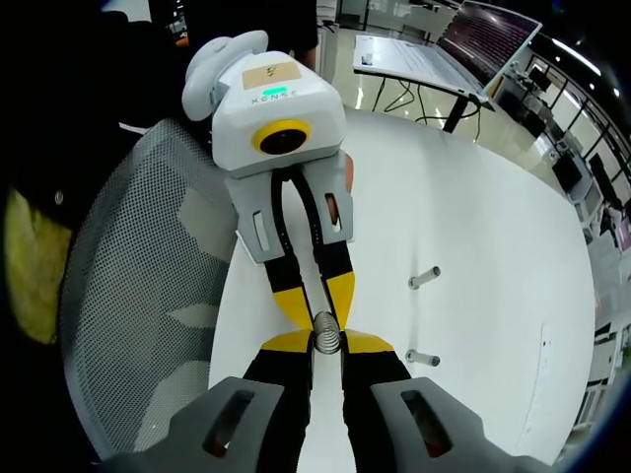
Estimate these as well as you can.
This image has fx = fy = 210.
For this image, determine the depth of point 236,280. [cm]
The distance between the lens and point 236,280 is 24.2 centimeters.
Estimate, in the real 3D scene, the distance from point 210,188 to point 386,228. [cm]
The 3D distance between point 210,188 and point 386,228 comes to 24.3 centimeters.
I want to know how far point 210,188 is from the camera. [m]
Seen from the camera, point 210,188 lies at a depth of 0.238 meters.
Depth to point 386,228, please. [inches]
Point 386,228 lies at roughly 11.0 inches from the camera.
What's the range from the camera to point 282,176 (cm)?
Relative to the camera, point 282,176 sits at a depth of 14.8 centimeters.
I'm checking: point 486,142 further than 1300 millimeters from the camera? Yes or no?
yes
